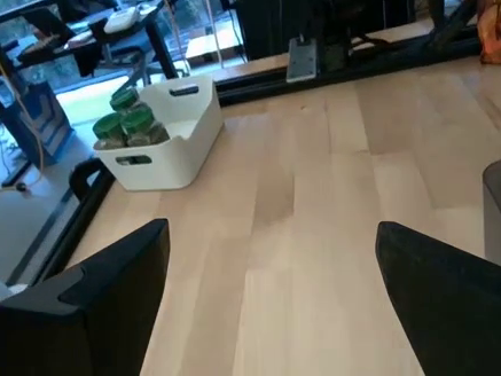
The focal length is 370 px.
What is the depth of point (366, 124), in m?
0.51
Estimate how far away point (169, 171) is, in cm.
49.9
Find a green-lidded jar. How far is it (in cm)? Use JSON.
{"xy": [108, 131], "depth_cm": 48.5}
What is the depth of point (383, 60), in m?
0.60
